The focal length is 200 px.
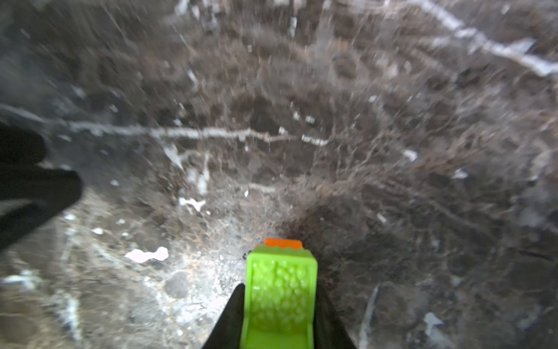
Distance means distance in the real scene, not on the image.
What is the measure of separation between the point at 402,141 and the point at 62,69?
0.262 m

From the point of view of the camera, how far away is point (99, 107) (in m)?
0.151

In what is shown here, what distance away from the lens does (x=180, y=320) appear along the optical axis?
0.127 meters

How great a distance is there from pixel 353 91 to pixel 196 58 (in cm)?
11.6

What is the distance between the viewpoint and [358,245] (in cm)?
11.9

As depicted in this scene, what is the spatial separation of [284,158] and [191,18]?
4.90 inches

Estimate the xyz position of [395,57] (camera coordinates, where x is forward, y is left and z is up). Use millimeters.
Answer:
(128, -78, 74)

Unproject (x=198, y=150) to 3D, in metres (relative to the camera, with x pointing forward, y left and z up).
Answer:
(0.138, 0.054, 0.019)

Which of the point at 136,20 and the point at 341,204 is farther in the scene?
the point at 136,20

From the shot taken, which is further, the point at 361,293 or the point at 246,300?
the point at 361,293

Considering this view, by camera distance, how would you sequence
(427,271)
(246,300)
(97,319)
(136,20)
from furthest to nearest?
(136,20), (97,319), (427,271), (246,300)

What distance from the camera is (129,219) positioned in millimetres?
138

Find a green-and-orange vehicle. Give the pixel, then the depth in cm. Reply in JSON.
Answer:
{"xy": [280, 269], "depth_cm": 7.0}

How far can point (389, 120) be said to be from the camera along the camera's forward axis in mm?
124

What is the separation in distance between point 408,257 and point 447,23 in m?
0.141

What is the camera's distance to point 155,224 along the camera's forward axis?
0.136 metres

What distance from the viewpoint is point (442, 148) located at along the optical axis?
0.119 metres

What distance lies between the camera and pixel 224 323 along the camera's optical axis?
0.067 metres
